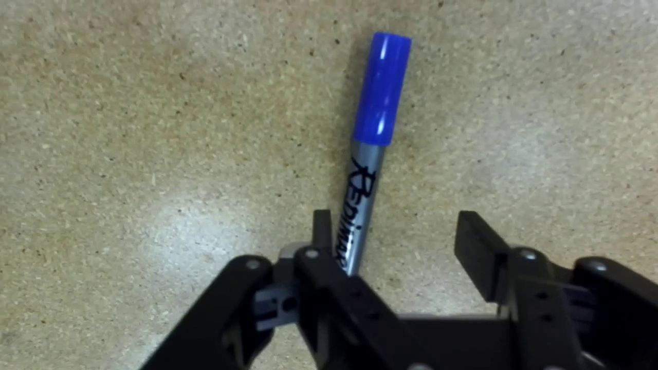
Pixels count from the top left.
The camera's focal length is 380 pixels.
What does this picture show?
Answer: A marker with a blue cap and a grey barrel lies on a speckled tan surface, with black gripper fingers at the bottom of the view.
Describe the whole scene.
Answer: A capped marker with a blue cap and a grey barrel with black lettering rests on a tan, speckled surface. Black gripper fingers reach in from the bottom edge, and one of them overlaps the lower end of the marker. Soft patches of light reflect off the otherwise empty surface.
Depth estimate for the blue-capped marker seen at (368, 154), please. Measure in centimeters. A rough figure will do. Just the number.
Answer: 17
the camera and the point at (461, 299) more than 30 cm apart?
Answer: No.
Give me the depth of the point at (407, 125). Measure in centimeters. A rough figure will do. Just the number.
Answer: 18
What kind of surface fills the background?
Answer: It is a speckled tan surface with a slight shine.
